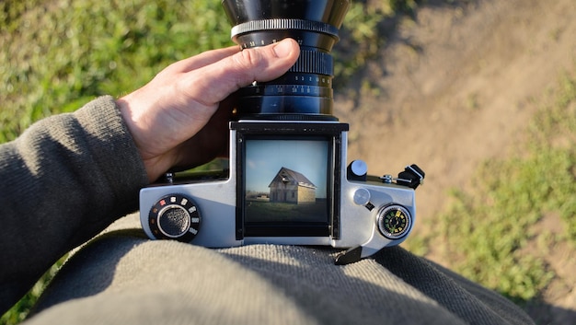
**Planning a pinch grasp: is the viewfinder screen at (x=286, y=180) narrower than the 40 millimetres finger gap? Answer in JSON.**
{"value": false}

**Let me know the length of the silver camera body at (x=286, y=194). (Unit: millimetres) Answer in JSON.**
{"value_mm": 158}

